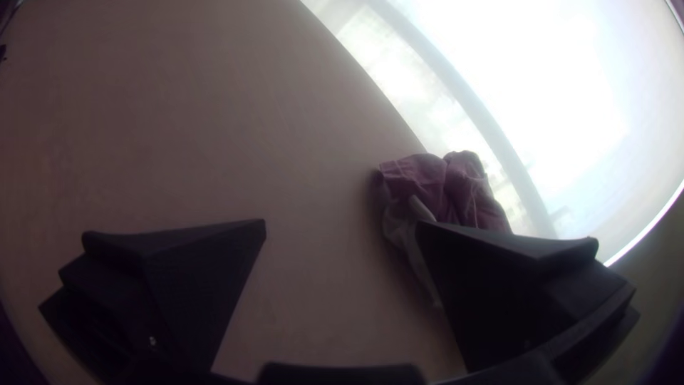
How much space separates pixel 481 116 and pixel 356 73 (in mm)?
403

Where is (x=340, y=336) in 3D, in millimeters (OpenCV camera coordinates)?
(-1, 125, 145)

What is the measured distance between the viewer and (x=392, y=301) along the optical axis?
19.8 centimetres

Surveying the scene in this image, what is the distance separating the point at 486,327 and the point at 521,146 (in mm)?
709

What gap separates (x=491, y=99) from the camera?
0.60 metres

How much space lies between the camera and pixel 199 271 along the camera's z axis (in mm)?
53

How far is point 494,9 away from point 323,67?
590mm

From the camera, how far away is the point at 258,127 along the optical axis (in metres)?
0.21

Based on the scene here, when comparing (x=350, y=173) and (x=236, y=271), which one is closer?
(x=236, y=271)

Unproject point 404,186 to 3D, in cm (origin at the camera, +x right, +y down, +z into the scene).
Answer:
(6.8, 2.5, 26.6)

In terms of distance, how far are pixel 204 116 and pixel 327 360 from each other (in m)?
0.21

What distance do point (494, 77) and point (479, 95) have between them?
7.7 centimetres

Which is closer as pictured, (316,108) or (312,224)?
(312,224)

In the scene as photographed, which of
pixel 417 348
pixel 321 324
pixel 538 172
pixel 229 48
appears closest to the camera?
pixel 321 324

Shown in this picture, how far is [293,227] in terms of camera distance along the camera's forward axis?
0.18 meters

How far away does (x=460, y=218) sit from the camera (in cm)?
26.1

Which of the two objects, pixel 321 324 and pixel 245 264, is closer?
pixel 245 264

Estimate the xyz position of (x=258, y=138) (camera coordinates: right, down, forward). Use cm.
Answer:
(-7.4, -2.2, 20.6)

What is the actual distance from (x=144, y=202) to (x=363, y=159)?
0.24 metres

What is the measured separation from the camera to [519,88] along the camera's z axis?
543mm

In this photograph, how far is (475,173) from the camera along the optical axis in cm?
29.5

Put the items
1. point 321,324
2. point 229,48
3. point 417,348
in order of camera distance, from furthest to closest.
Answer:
point 229,48, point 417,348, point 321,324

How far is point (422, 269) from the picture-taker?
0.24 meters
